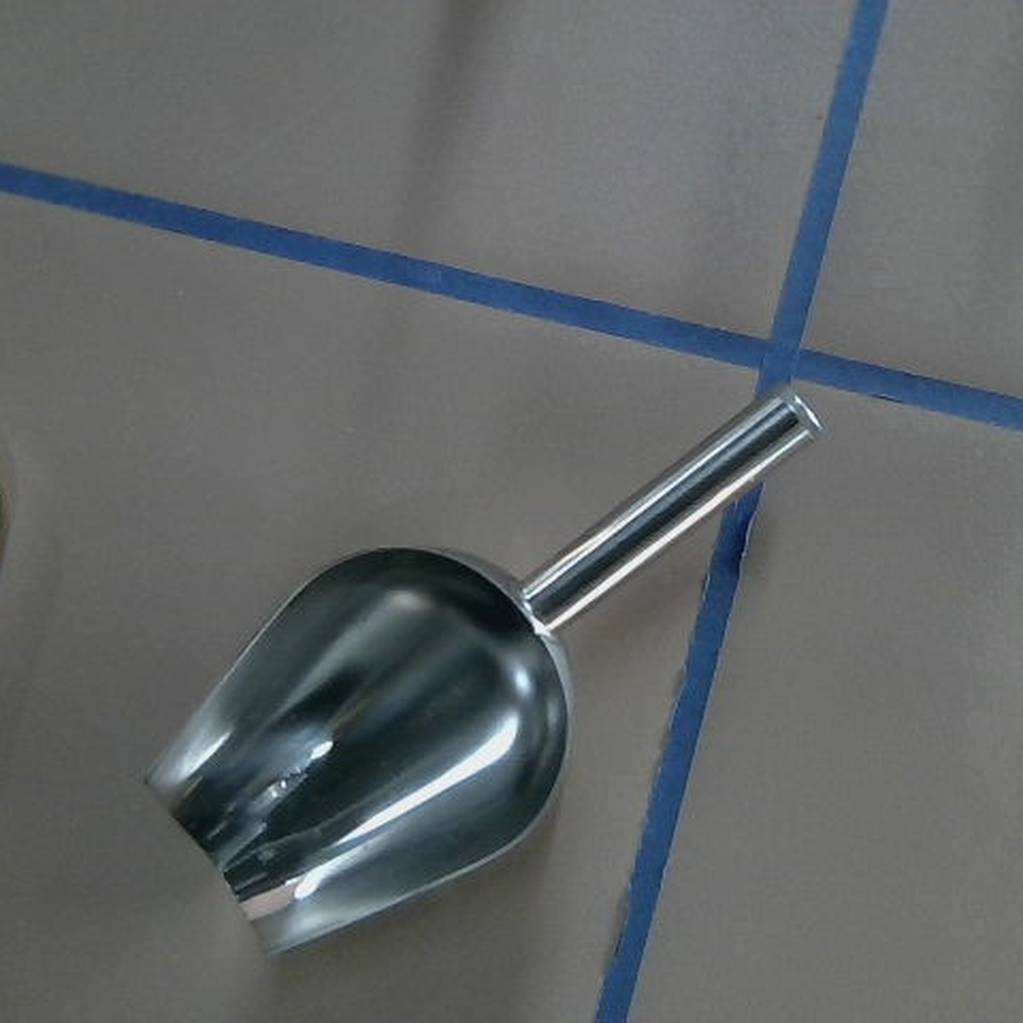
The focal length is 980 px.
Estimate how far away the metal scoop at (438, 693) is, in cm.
30.1
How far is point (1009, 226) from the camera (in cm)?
31.7
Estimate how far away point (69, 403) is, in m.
0.34
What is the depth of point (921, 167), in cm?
32.0
